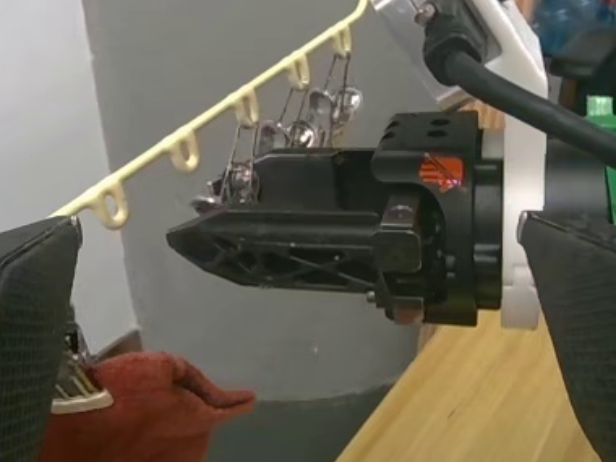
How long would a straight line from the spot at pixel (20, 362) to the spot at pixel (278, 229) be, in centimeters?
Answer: 11.1 cm
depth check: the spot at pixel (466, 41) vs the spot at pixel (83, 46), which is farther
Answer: The spot at pixel (83, 46)
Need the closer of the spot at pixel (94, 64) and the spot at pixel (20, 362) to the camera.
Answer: The spot at pixel (20, 362)
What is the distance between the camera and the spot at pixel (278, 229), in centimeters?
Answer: 18.2 cm
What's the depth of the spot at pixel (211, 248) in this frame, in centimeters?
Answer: 19.3 cm
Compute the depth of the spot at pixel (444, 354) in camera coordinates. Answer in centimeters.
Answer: 49.4 cm
